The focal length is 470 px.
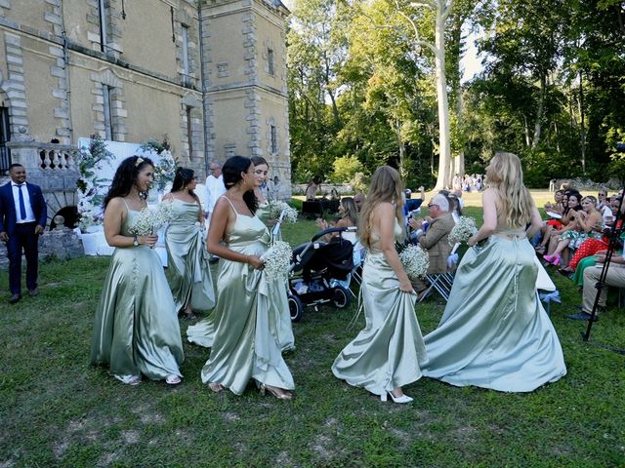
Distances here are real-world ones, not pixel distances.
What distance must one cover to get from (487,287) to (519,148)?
46222 millimetres

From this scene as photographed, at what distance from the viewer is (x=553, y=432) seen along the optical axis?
10.9 ft

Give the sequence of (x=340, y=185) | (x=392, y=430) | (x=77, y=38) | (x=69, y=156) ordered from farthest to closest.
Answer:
(x=340, y=185), (x=77, y=38), (x=69, y=156), (x=392, y=430)

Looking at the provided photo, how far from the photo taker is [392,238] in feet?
12.2

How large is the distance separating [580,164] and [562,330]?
40.3 m

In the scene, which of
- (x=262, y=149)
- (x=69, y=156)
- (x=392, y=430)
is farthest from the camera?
(x=262, y=149)

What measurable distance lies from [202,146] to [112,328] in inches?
841

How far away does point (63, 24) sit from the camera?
15.9 meters

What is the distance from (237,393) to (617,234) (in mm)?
5387

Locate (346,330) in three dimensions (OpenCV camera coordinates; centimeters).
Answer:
(41, 116, 564)

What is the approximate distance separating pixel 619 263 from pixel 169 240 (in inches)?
228

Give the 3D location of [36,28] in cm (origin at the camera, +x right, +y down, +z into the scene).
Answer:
(-868, -647, 1472)

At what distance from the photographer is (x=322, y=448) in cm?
319

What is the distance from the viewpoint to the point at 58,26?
15594 mm

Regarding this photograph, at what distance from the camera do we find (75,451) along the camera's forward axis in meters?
3.18

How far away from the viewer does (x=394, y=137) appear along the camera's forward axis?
43125mm

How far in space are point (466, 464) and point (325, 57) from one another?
46337mm

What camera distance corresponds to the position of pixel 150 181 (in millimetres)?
4445

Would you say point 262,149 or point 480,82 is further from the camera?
point 480,82

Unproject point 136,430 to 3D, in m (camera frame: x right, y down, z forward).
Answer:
(-1.30, 1.45, 3.45)

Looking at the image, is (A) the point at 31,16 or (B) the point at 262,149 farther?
(B) the point at 262,149

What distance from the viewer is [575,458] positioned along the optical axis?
9.94 feet

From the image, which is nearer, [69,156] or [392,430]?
[392,430]
